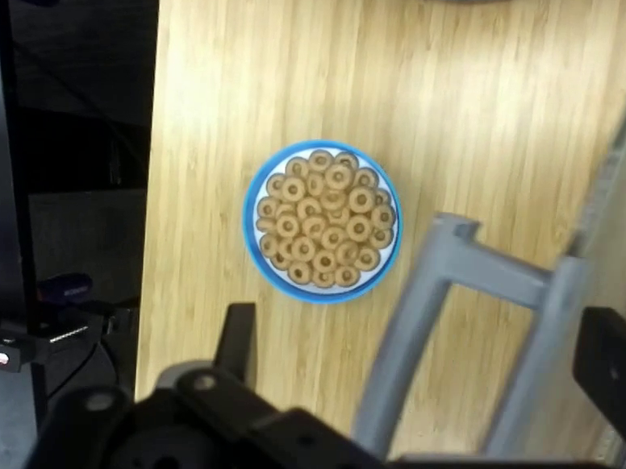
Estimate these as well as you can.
Input: Is the spot at pixel [560, 51] more in the foreground than the table at pixel [201, 105]?
1: Yes
2: No
Output: 1
Input: What depth does the camera see the spot at pixel [254, 29] at?
1: 0.398 m
2: 0.203 m
Output: 1
Input: What distance is the blue cereal bowl at pixel [322, 222] from the camera at?
1: 0.163 m
2: 0.074 m
3: 0.359 m
Output: 3
Input: Using depth, how far is the blue cereal bowl at pixel [322, 222] from the spot at pixel [365, 54]?
1: 0.081 m
2: 0.042 m
3: 0.058 m
4: 0.114 m
Output: 4
